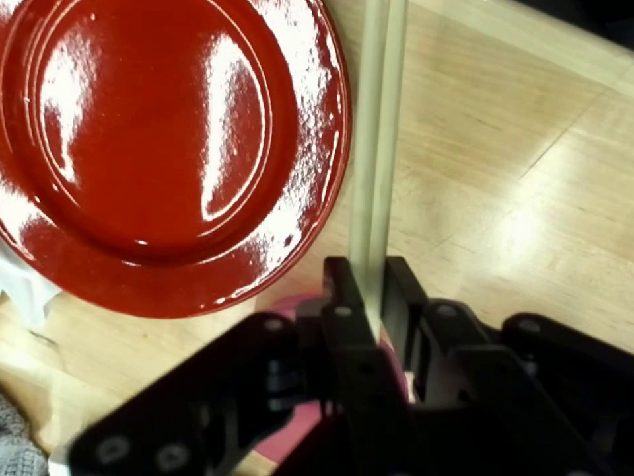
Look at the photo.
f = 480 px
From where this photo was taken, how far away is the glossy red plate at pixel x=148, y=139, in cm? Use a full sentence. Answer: The camera sees the glossy red plate at pixel x=148, y=139 at a depth of 30.0 centimetres.
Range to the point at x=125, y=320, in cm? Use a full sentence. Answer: The point at x=125, y=320 is at a depth of 35.5 centimetres.
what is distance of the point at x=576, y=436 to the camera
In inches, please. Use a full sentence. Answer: Measured from the camera, the point at x=576, y=436 is 3.1 inches away.
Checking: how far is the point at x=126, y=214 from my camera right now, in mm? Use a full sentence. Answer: The estimated depth of the point at x=126, y=214 from the camera is 317 millimetres.
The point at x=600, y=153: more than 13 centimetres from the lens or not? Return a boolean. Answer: true
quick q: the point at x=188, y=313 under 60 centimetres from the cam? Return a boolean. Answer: true
